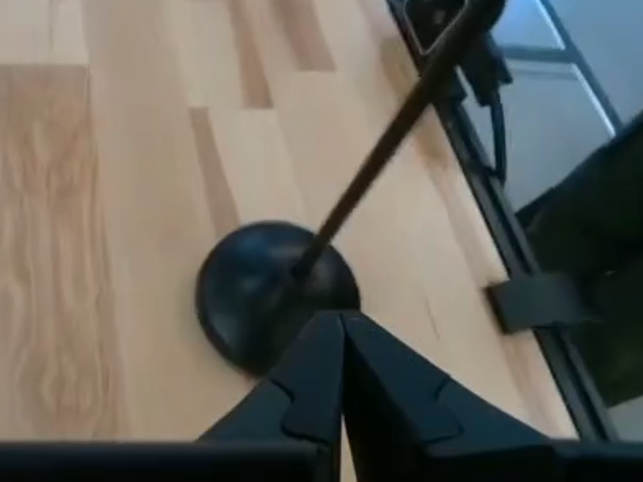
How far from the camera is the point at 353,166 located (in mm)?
308

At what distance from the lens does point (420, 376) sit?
0.250 feet

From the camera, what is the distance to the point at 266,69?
32.0 cm

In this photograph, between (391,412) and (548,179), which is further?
(548,179)

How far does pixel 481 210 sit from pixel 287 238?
4.98 inches

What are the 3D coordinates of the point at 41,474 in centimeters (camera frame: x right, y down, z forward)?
(-1.9, 1.6, 3.4)

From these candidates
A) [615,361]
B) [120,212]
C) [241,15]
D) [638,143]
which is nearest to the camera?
[120,212]

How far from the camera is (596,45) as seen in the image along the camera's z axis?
85.35 inches

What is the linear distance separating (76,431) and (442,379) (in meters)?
0.176

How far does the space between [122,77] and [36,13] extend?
60mm

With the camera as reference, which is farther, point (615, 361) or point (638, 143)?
point (615, 361)

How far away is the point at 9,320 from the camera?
0.684 feet

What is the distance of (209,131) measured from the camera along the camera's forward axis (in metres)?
0.285

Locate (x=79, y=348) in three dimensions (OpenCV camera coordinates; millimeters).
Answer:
(-100, 44, 214)

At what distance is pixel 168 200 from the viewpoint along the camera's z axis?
258 millimetres

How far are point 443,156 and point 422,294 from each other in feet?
0.296

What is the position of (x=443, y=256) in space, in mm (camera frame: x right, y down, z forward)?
(67, 9, 296)

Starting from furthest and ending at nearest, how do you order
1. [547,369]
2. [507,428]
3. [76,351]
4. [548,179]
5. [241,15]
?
1. [548,179]
2. [241,15]
3. [547,369]
4. [76,351]
5. [507,428]

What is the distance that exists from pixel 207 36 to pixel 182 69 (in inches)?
1.29

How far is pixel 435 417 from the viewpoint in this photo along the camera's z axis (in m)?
0.064

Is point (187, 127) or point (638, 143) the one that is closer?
point (187, 127)

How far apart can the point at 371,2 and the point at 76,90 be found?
21.6cm

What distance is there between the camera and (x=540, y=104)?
73.95 inches
